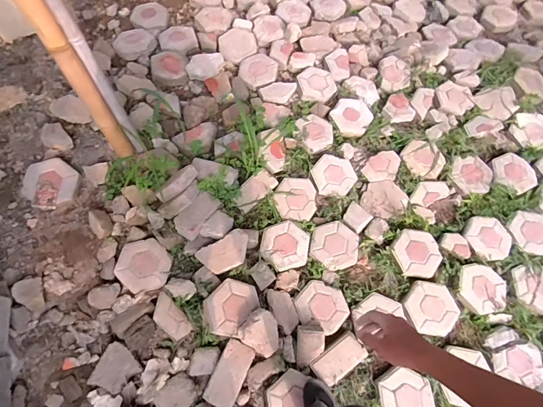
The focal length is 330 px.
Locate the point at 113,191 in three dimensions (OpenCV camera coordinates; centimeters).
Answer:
(-68.0, -5.0, 141.1)

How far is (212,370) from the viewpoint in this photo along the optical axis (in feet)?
3.794

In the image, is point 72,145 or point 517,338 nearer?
point 517,338

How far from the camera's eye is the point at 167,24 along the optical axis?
1.889 meters

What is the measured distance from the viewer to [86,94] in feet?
3.802

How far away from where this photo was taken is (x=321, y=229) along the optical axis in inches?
56.13

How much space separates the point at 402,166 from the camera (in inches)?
61.13

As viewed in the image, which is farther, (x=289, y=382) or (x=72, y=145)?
(x=72, y=145)

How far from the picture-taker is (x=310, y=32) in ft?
6.138

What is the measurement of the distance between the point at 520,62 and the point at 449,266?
1339mm

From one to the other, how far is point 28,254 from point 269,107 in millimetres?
1228

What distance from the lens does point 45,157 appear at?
1.451m

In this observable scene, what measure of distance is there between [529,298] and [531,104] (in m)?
0.959

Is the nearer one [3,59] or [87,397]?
[87,397]

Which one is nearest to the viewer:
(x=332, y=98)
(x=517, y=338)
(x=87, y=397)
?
(x=87, y=397)

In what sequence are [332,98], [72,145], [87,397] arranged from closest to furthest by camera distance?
[87,397], [72,145], [332,98]

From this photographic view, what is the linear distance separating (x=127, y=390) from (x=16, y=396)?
355 millimetres

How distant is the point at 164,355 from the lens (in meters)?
1.192

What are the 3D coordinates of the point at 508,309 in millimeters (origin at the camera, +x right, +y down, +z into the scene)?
(967, 433, 1340)

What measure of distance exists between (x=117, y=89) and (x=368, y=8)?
1.506 metres

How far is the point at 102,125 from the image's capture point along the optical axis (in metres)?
1.290

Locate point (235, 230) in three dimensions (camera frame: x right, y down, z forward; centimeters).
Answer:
(-14.4, 11.1, 132.8)

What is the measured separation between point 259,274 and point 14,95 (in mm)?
1486
